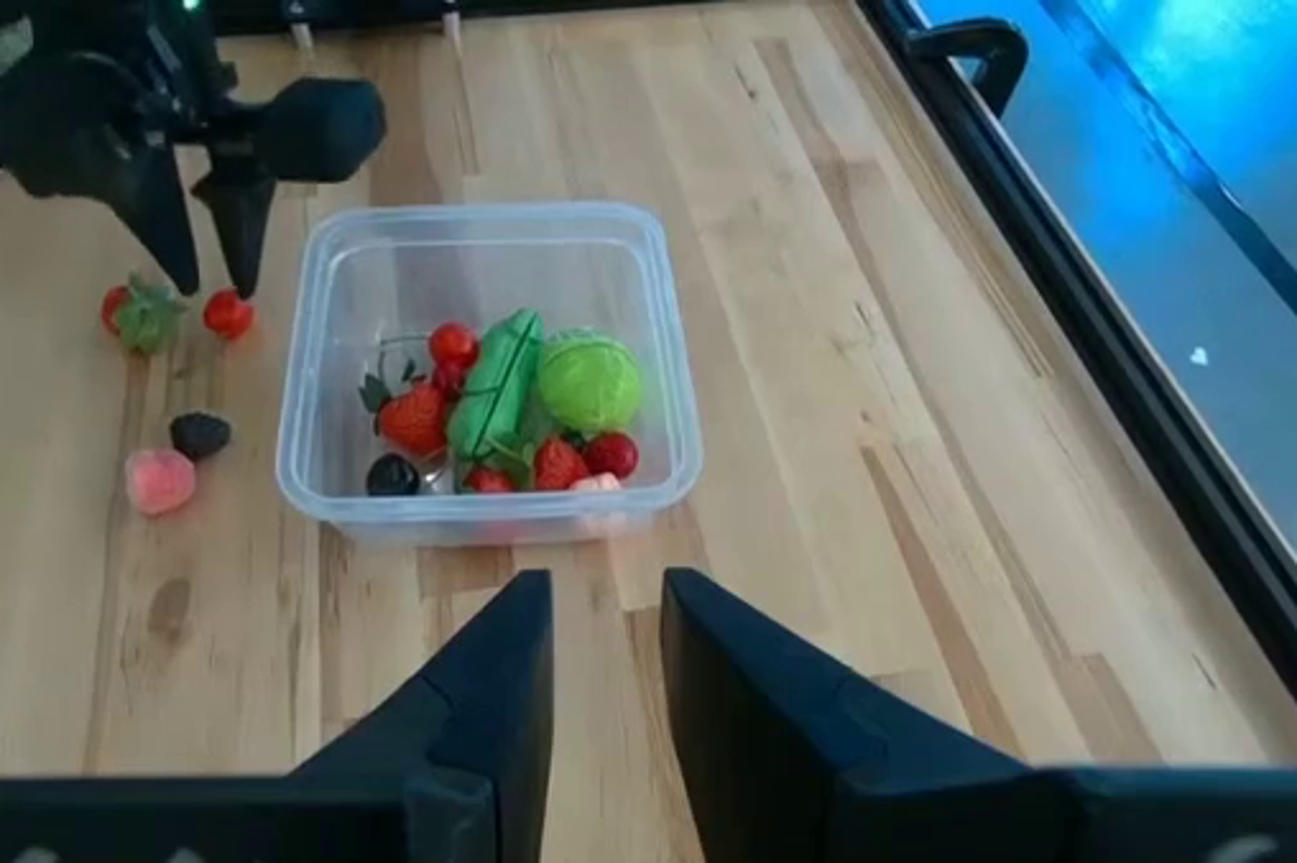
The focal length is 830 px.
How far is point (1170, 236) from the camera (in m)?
1.88
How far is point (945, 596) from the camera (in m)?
0.37
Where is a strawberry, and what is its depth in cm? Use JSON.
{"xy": [560, 468], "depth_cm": 37.1}
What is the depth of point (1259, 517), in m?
0.38
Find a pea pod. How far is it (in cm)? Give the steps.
Pixel: (486, 417)
Edge pixels: (468, 374), (527, 397)
Span in the image = √((527 - 468)² + (397 - 374)²) = 63 px
Real span ≈ 3.0 cm
Depth = focal length · real span / span in the image = 830 · 3.0 / 63 = 39.5 cm
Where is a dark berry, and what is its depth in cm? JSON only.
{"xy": [202, 432], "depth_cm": 39.1}
